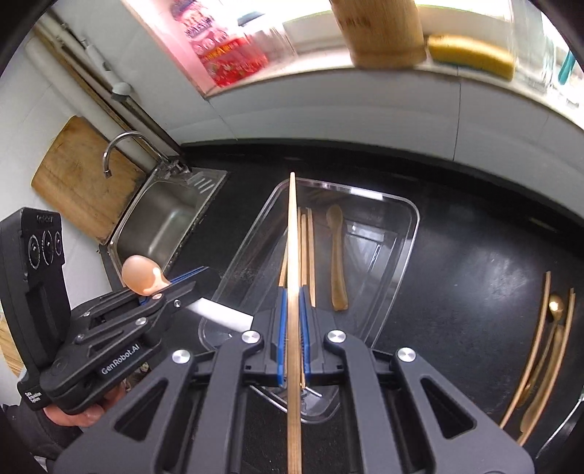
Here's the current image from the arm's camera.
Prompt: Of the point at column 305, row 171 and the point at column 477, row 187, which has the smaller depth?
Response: point at column 477, row 187

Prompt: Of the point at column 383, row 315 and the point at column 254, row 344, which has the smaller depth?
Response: point at column 254, row 344

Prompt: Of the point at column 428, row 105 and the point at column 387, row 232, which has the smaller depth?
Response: point at column 428, row 105

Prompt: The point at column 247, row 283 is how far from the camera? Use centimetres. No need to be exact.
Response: 32

